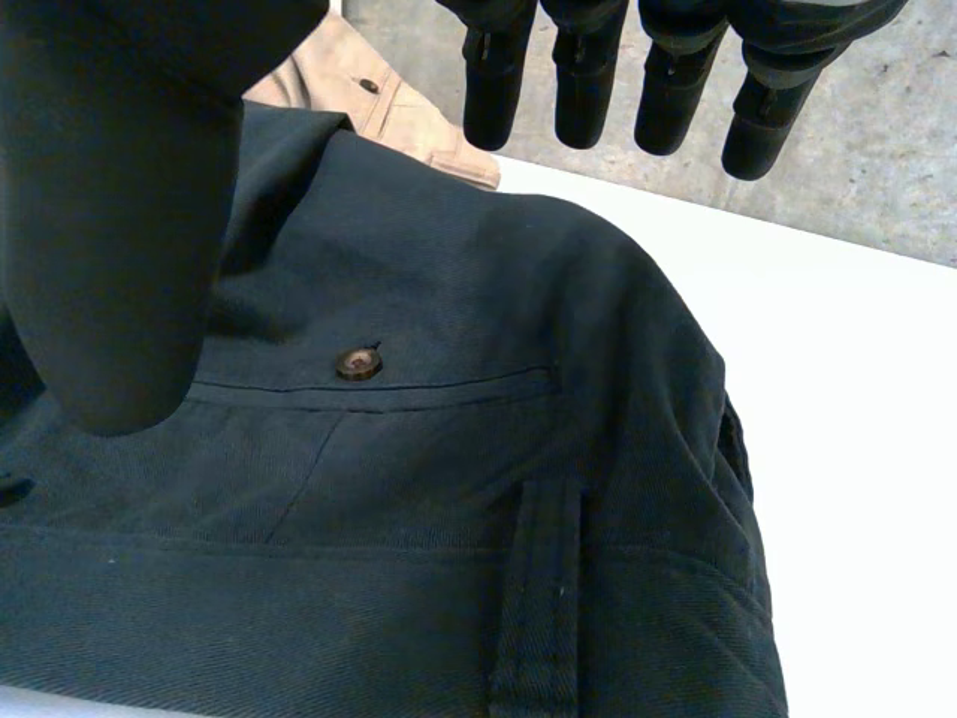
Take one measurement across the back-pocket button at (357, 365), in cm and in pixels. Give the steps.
Actual size ≈ 1.5 cm
Endpoints: (337, 372), (380, 358)
Size in the image = √((380 − 337)² + (372 − 358)²) = 45 px
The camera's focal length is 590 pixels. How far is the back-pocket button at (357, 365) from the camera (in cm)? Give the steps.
Depth = focal length × actual size ÷ size in the image = 590 × 1.5 ÷ 45 = 19.7 cm
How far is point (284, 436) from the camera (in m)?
0.180
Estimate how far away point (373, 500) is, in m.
0.154
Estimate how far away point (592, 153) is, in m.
0.698
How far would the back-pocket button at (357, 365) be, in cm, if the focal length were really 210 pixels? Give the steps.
Depth = focal length × actual size ÷ size in the image = 210 × 1.5 ÷ 45 = 7.0 cm
